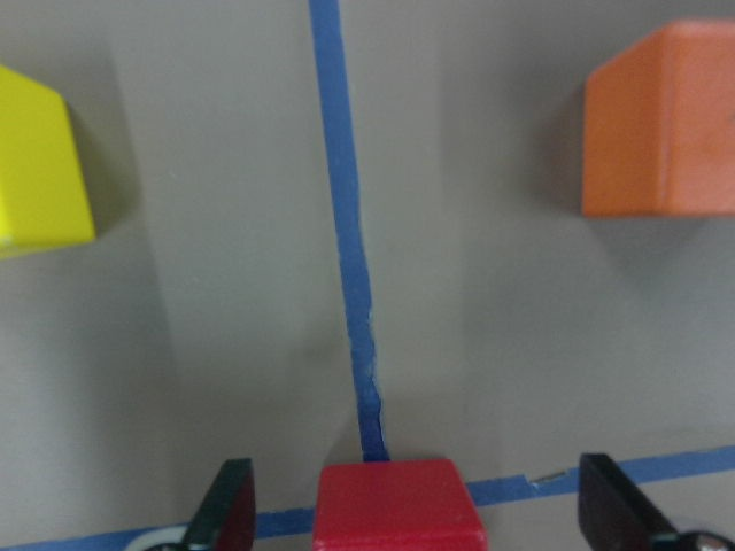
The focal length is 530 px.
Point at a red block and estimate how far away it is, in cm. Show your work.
Position in the image: (392, 505)
Opposite edges: (317, 505), (473, 505)
Span in pixels = 473 - 317 = 156 px
Real span ≈ 5.2 cm
Depth = focal length × real span / span in pixels = 530 × 5.2 / 156 = 17.7 cm
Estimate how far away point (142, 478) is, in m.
0.208
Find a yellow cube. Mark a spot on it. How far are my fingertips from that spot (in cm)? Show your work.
Where the fingertips would meet: at (411, 468), depth ≈ 16.0 cm
Yellow cube: at (44, 206), depth ≈ 16.4 cm
Ahead = object depth - fingertip depth = 16.4 - 16.0 = 0.4 cm
Right of the fingertips ≈ -11.3 cm
Down from the fingertips ≈ -8.0 cm
Straight-line distance = √(ahead² + right² + down²) = √(0.4² + (-11.3)² + (-8.0)²) = 13.9 cm
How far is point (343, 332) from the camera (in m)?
0.204
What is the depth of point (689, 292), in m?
0.210
